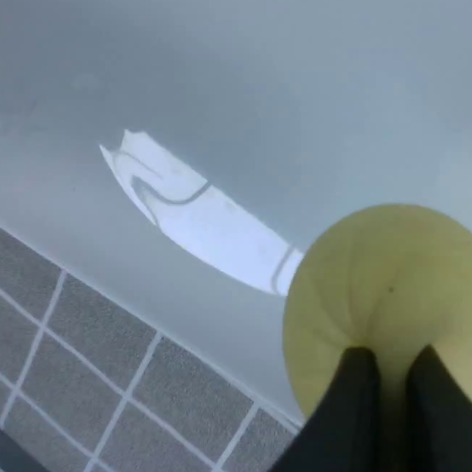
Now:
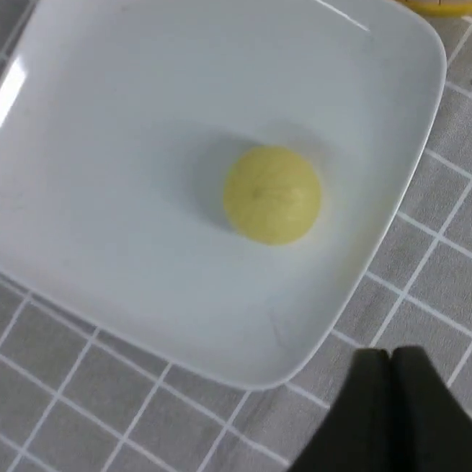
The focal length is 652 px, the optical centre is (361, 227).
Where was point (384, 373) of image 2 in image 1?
on the gripper
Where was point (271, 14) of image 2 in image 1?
out of view
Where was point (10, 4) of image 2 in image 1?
out of view
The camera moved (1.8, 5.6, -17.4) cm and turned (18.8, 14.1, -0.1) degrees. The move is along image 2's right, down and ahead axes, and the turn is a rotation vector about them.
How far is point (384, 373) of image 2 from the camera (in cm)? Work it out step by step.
Same point in image 1: it moves with the camera, so can't triangulate
Depth ≈ 10.2 cm
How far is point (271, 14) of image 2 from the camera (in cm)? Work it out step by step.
Same point in image 1: out of view, so can't triangulate
Depth ≈ 38.1 cm
